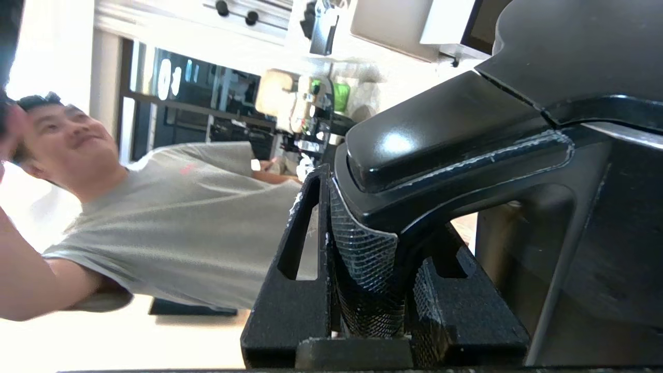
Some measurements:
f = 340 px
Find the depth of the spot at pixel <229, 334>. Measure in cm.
I'd estimate 271.9 cm.

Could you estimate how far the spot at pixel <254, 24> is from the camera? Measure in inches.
About 145.9 in.

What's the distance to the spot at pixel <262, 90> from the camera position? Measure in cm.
390.1 cm.

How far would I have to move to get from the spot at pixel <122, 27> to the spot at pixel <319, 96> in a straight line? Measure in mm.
It's about 2351 mm.

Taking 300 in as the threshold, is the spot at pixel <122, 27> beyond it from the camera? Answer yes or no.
no

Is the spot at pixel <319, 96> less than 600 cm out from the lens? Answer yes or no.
yes

